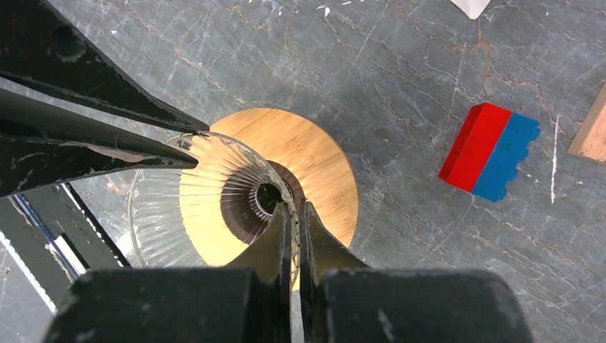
the small wooden block at pixel (587,146) left/right from fingers (mm; positive means left): -208
